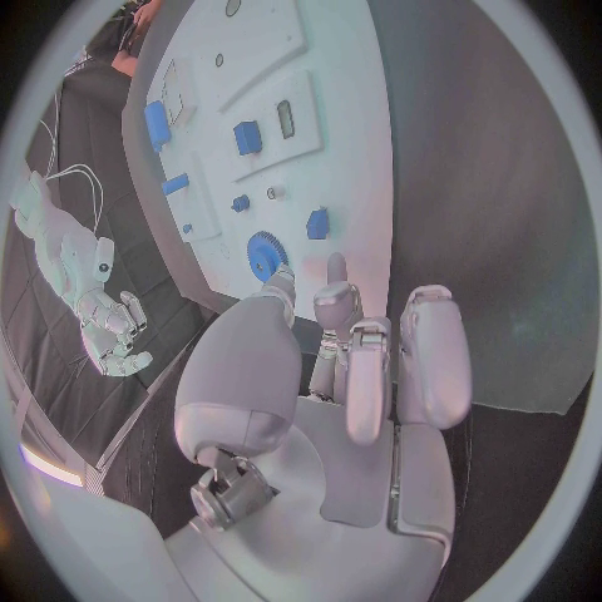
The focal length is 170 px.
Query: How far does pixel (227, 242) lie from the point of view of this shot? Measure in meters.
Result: About 0.249 m.
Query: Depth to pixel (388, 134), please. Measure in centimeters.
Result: Looks like 8.4 cm.
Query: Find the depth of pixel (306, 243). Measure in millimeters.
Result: Its depth is about 177 mm.
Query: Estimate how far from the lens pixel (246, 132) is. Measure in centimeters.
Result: The depth is 11.0 cm.
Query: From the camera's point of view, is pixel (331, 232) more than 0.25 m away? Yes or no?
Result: no
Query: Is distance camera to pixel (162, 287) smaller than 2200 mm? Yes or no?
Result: yes
